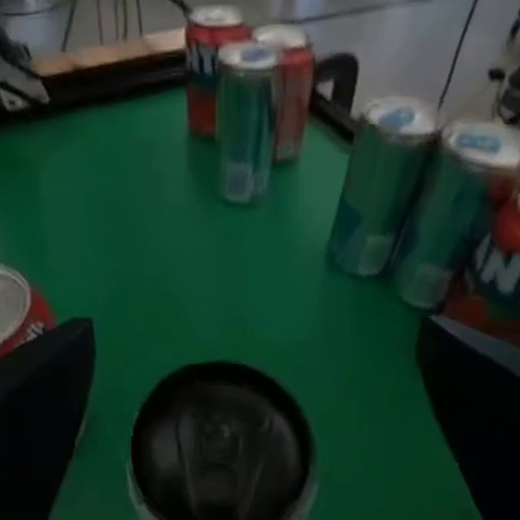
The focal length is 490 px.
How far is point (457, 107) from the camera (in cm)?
232.3
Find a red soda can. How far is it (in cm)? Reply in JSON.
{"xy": [282, 35], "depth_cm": 44.6}
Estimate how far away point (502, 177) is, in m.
0.285
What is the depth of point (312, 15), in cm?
316.6
